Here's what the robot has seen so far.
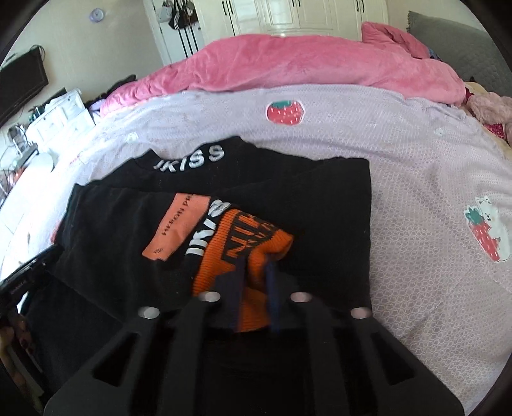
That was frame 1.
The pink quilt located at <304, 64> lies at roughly 29.2 centimeters from the camera.
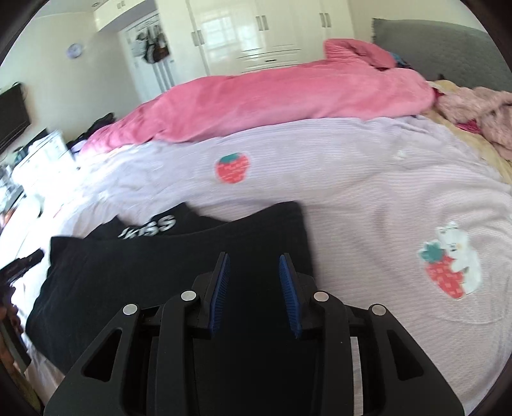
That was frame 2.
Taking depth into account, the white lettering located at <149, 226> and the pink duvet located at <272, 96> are 31.5 centimeters apart.
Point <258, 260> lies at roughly 16.3 centimeters from the camera.
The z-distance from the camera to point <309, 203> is 21.3 centimeters.
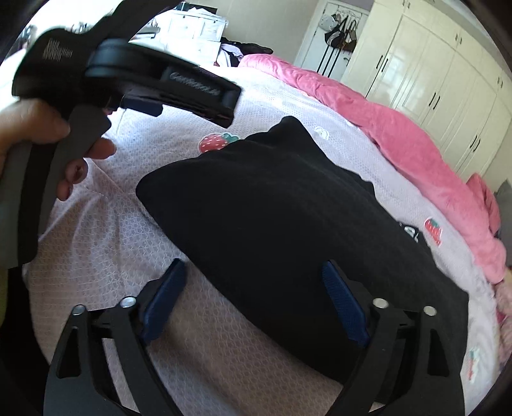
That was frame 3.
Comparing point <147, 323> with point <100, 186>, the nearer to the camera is point <147, 323>.
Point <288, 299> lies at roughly 10.4 centimeters from the camera.
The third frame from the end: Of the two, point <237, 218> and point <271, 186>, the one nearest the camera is point <237, 218>.
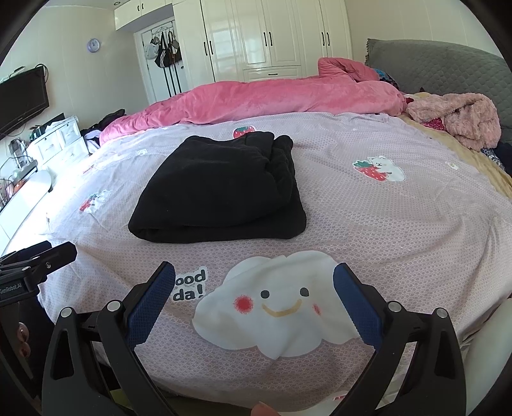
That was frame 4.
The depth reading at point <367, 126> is 43.4 centimeters.
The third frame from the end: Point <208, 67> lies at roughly 194.2 centimeters from the camera.
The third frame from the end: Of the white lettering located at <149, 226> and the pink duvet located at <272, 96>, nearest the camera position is the white lettering.
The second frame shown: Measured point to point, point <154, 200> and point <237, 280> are 21.2 centimeters apart.
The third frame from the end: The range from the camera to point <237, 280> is 15.4 centimeters.
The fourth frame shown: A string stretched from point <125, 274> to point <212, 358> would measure 14.0 centimeters.
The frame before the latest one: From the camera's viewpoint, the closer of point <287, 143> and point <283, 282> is point <283, 282>.
